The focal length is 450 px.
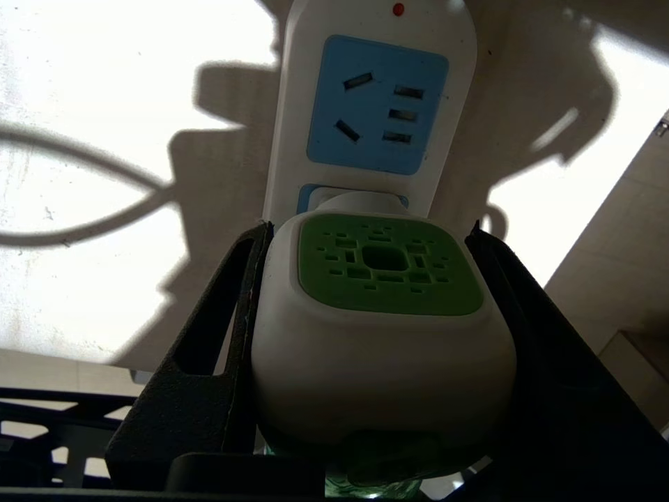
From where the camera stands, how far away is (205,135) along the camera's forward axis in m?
0.16

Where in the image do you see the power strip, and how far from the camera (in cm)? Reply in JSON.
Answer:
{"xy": [373, 104], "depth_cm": 11.4}

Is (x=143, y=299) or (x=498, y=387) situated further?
(x=143, y=299)

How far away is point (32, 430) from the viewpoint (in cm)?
36.0

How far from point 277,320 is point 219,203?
112 mm

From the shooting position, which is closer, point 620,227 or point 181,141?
point 181,141

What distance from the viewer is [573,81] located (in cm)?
15.3

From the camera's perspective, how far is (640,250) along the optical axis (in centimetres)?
94.3

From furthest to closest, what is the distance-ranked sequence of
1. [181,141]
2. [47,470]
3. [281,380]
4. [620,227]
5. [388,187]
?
[620,227] > [47,470] > [181,141] > [388,187] > [281,380]

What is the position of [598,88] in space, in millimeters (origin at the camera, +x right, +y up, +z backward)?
(90, 55, -155)

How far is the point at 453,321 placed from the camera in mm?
75

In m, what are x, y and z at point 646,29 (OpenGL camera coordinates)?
(0.099, 0.070, -0.145)

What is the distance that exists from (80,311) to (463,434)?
185 mm

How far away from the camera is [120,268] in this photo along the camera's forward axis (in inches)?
7.52

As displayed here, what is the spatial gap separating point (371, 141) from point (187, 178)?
3.26 inches

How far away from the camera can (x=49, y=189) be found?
0.17m

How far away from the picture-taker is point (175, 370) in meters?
0.08

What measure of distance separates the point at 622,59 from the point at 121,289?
0.686ft
